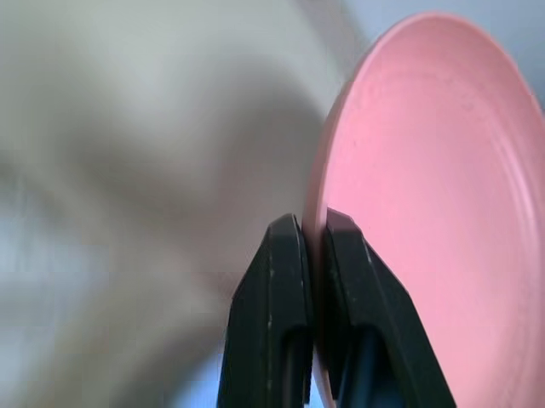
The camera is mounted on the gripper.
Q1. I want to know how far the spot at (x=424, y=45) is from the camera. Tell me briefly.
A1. About 140 mm.

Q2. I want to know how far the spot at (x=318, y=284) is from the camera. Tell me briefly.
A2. About 75 mm.

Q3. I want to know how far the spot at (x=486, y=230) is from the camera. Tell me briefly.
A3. About 187 mm.

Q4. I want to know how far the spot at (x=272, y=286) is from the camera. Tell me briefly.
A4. About 65 mm.

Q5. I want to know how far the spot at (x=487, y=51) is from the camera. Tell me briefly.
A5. About 159 mm.

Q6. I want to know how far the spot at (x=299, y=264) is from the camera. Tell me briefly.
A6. About 69 mm.

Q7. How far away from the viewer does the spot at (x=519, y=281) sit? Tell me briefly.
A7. Close to 197 mm.

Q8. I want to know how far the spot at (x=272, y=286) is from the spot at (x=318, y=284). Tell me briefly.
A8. It comes to 14 mm.

